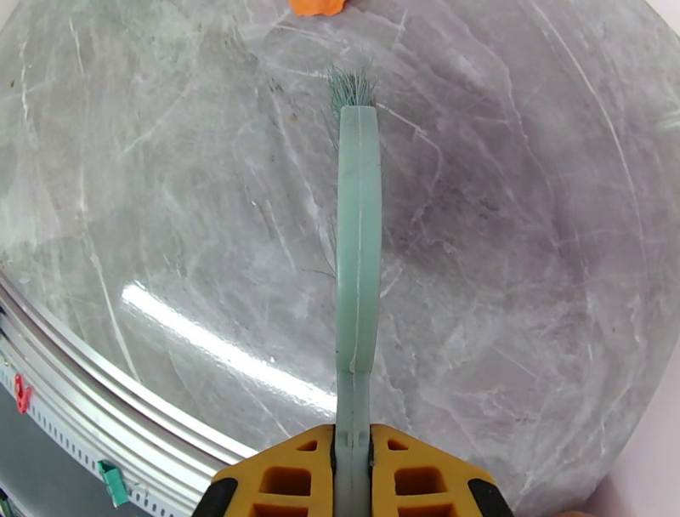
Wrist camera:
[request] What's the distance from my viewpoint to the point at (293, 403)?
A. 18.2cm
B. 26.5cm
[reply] B. 26.5cm
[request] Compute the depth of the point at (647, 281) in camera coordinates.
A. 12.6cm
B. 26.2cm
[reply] B. 26.2cm
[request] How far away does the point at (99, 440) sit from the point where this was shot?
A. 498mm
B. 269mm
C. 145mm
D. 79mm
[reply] B. 269mm
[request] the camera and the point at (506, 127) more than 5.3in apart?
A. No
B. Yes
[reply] B. Yes
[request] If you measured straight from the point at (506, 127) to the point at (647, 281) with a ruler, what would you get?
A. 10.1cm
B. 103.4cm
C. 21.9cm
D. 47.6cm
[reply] C. 21.9cm
